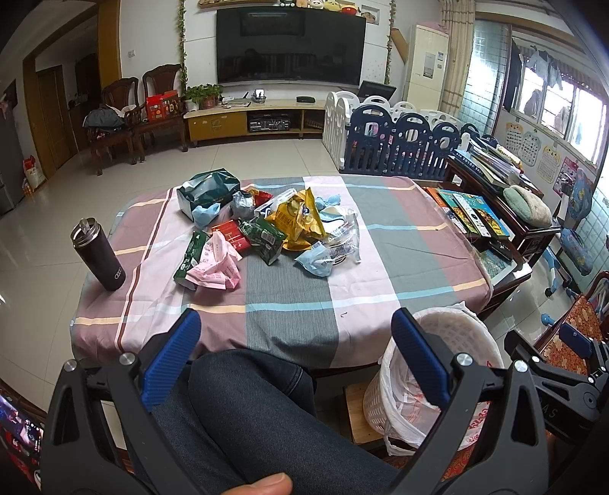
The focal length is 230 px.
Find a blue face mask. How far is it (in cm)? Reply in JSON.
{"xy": [316, 260], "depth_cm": 45.4}
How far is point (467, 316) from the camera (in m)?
0.362
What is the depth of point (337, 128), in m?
1.788
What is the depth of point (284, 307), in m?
0.402
